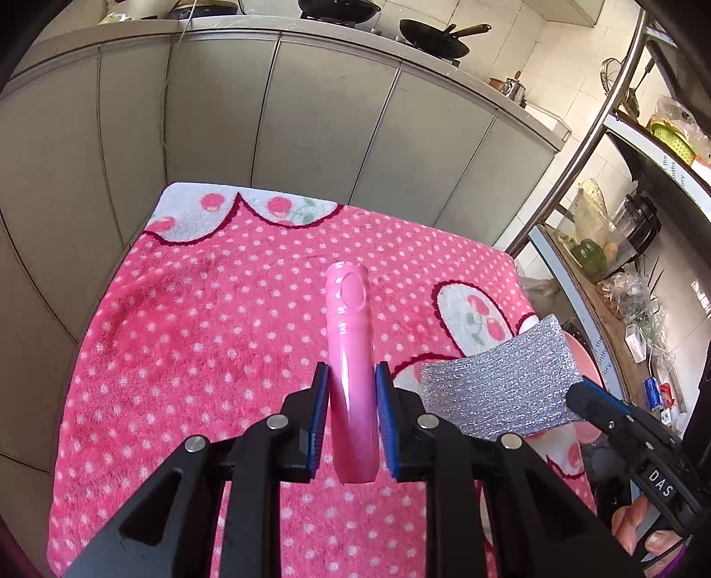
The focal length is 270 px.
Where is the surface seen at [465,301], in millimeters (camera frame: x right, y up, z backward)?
(135, 1, -313)

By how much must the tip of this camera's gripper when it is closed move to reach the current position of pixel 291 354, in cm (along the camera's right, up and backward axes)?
(-4.8, -0.6, -7.6)

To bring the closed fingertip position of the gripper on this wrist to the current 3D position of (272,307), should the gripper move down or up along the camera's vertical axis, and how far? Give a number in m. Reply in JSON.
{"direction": "up", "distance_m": 0.030}

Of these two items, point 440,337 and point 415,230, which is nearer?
point 440,337

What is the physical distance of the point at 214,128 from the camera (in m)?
0.724

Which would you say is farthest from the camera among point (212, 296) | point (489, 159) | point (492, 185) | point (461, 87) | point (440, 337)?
point (492, 185)

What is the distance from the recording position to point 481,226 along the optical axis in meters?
1.167

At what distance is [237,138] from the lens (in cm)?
77.2

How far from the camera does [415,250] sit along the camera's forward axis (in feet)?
1.105

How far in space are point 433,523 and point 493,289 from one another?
35.9 cm

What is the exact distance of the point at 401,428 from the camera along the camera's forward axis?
3.11 inches

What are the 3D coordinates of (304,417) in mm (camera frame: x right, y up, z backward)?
(-16, -39, -85)

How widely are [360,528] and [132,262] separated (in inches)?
11.42

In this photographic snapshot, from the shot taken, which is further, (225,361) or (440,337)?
(440,337)

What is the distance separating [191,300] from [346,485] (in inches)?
7.41

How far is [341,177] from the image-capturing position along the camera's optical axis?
0.954 meters

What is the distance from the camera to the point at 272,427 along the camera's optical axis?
0.253ft

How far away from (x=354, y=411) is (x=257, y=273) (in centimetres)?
17.6

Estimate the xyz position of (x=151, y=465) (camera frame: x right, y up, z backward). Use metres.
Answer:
(-0.131, -0.106, -0.117)

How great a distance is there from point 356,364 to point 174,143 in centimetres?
108.5

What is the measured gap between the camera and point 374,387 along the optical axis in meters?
0.119

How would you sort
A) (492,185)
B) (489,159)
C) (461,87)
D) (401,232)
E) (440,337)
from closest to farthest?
(440,337), (401,232), (461,87), (489,159), (492,185)

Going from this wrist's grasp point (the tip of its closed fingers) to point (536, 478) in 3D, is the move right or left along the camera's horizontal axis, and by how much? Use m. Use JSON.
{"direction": "right", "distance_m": 0.049}

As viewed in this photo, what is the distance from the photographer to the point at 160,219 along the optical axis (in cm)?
23.3

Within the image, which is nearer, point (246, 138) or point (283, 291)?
point (283, 291)

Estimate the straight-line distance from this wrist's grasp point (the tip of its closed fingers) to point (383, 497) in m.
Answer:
0.107

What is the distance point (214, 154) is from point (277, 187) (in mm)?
284
